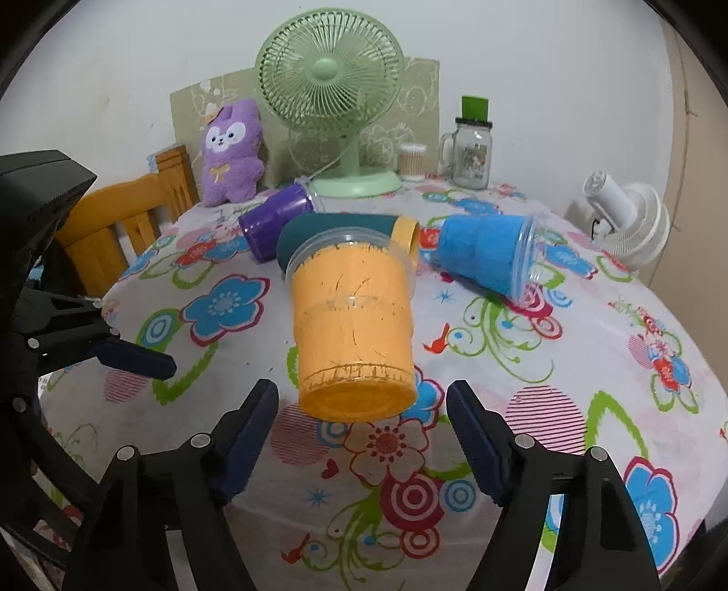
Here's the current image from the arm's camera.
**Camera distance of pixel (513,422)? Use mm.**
129 mm

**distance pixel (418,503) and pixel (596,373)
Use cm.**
15.3 cm

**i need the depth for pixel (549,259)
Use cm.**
26.5 cm

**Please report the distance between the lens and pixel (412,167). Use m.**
0.499 m

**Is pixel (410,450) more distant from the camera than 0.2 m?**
no

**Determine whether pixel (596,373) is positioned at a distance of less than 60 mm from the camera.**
no

